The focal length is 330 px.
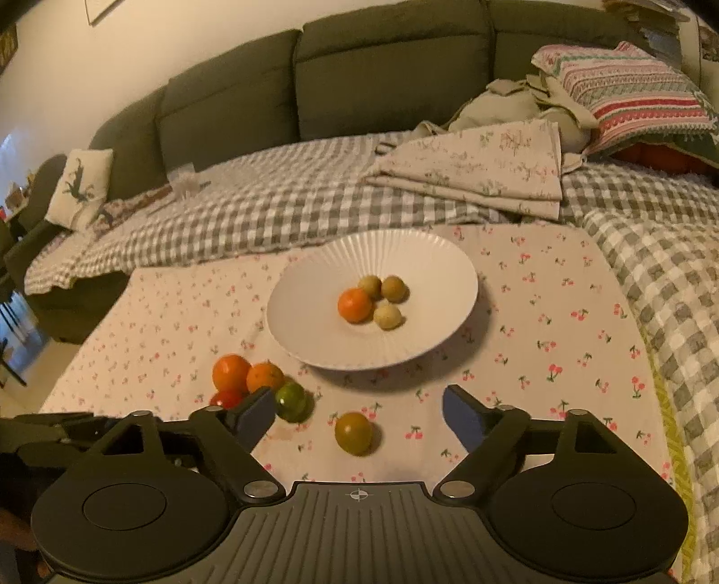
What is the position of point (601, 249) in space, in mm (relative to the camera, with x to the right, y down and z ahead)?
(277, -69, 309)

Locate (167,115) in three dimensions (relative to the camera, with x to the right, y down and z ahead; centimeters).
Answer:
(-74.6, -75.0, 97.1)

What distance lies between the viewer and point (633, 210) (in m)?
0.36

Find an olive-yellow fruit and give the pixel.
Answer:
[353,432]

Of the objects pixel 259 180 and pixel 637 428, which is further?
pixel 259 180

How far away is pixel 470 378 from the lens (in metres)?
0.27

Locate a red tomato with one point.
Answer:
(227, 398)

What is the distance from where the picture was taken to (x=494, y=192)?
418 millimetres

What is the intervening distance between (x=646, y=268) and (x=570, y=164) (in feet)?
0.85

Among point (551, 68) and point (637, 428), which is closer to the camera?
point (637, 428)

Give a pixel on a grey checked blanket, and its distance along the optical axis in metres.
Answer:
[270, 207], 0.520 metres

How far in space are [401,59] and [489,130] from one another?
0.43 meters

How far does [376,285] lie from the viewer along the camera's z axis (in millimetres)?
360

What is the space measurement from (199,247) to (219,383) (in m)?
0.34

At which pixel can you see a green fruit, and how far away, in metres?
(292, 401), 0.271 metres

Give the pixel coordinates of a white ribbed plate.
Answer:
(315,288)

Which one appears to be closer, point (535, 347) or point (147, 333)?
point (535, 347)

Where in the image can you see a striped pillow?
(628, 95)

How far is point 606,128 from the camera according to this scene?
381 millimetres

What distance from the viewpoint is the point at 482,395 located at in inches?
10.02

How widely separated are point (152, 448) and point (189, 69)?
145.5cm

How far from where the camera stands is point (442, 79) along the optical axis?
707 mm

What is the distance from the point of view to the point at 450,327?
0.887 feet
